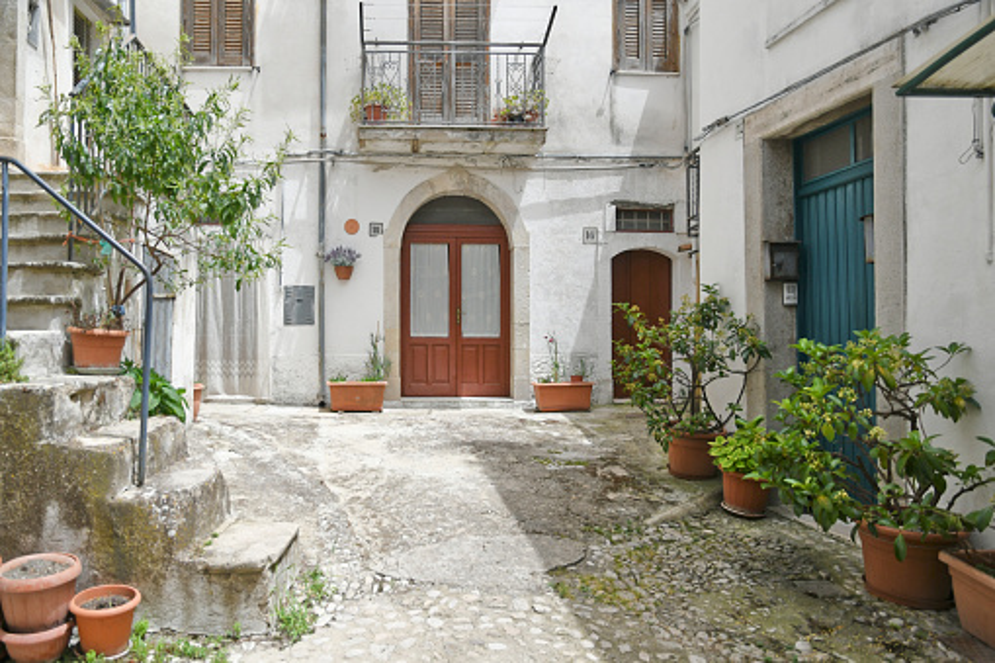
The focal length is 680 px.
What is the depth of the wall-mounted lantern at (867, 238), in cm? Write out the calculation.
Endpoints: (867, 214), (872, 264)
Physical size ~ 31.0 cm
Apparent size = sqrt((872 - 867)**2 + (264 - 214)**2) = 50 px
Distance = focal length * physical size / apparent size = 680 * 31.0 / 50 = 421.6 cm
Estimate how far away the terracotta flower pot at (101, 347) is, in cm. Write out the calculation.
Endpoints: (66, 330), (129, 334)
Physical size ~ 35.4 cm
Apparent size = sqrt((129 - 66)**2 + (334 - 330)**2) = 63 px
Distance = focal length * physical size / apparent size = 680 * 35.4 / 63 = 382.1 cm
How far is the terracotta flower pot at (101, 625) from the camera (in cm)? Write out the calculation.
Endpoints: (106, 584), (106, 657)
Physical size ~ 29.4 cm
Apparent size = 657 - 584 = 73 px
Distance = focal length * physical size / apparent size = 680 * 29.4 / 73 = 273.9 cm
